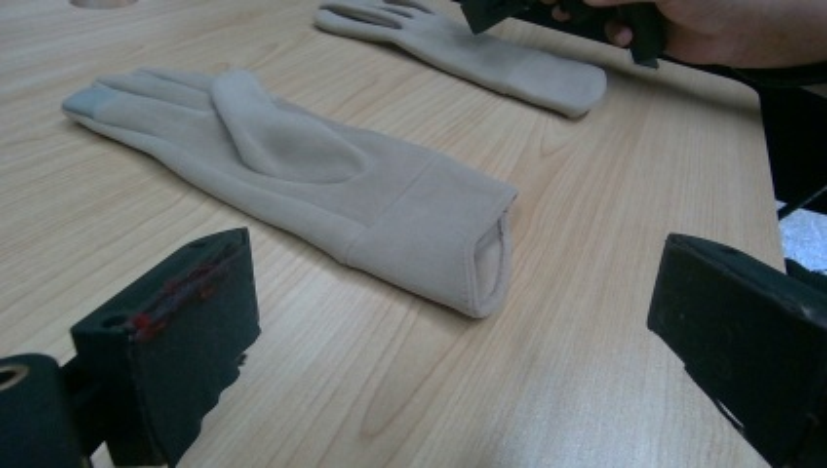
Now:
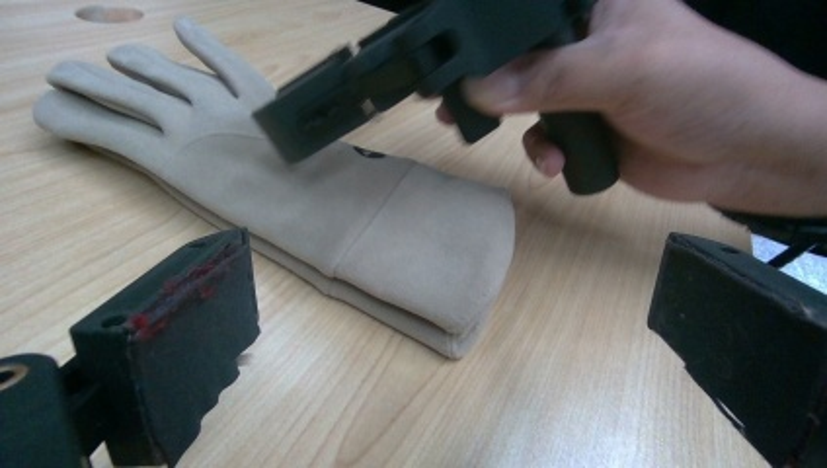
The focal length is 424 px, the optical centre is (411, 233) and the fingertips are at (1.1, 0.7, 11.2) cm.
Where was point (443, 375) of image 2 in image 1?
[464, 343]
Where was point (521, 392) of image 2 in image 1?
[544, 359]
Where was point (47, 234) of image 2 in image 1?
[57, 222]
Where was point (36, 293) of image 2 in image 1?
[51, 279]
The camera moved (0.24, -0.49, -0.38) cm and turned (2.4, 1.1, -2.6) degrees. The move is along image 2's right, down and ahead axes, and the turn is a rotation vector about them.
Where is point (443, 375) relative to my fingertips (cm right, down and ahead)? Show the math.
In image 1: (464, 343)
Lens distortion: small
Corrected for the turn = (464, 343) rotated by (-2.4, -1.1, 2.6) degrees = (451, 364)
Shift in y = 364 - 375 = -11 px
Pixels from centre = 364 - 233 = 131 px
Depth = (focal length × move down - pixels from centre × move ahead) / shift = (424 × (-0.49) - 131 × (-0.38)) / (-11) = (-207.76 - (-49.78)) / (-11) = -157.98 / (-11) = 14.4 cm
Right of the camera = (x - centre x) × depth / focal length = (443 - 411) × 14.4 / 424 = 1.1 cm
Down from the camera = (y - centre y) × depth / focal length = (375 - 233) × 14.4 / 424 = 4.8 cm
Offset = (right, down, depth) - fingertips = (1.1, 4.8, 14.4) - (1.1, 0.7, 11.2) = (0.0, 4.1, 3.2) cm
Would the fingertips close on that exact spot? no
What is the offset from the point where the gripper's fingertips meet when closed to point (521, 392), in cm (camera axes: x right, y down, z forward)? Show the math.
In image 1: (544, 359)
Lens distortion: small
Corrected for the turn = (544, 359) rotated by (-2.4, -1.1, 2.6) degrees = (531, 384)
Shift in x = 531 - 521 = 10 px
Pixels from centre = 531 - 411 = 120 px
Depth = (focal length × move right - pixels from centre × move ahead) / shift = (424 × 0.24 - 120 × (-0.38)) / 10 = (101.76 - (-45.6)) / 10 = 147.36 / 10 = 14.7 cm
Right of the camera = (x - centre x) × depth / focal length = (521 - 411) × 14.7 / 424 = 3.8 cm
Down from the camera = (y - centre y) × depth / focal length = (392 - 233) × 14.7 / 424 = 5.5 cm
Offset = (right, down, depth) - fingertips = (3.8, 5.5, 14.7) - (1.1, 0.7, 11.2) = (2.7, 4.8, 3.5) cm
Would the fingertips close on that exact spot? no
